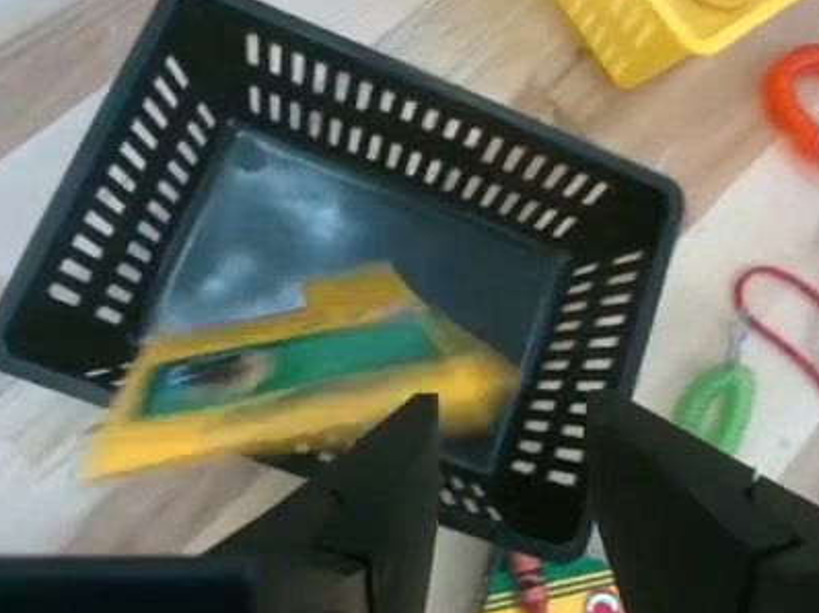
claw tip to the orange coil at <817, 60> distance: 24.9 cm
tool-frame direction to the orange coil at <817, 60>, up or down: up
